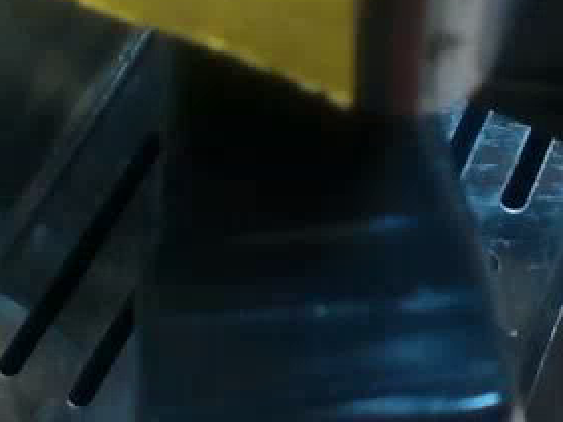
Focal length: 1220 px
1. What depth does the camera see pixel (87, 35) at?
~11 inches
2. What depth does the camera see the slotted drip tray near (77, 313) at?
~10 inches
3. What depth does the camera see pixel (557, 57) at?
~7 inches
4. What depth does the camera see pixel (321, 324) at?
~3 inches
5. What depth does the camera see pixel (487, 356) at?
~3 inches
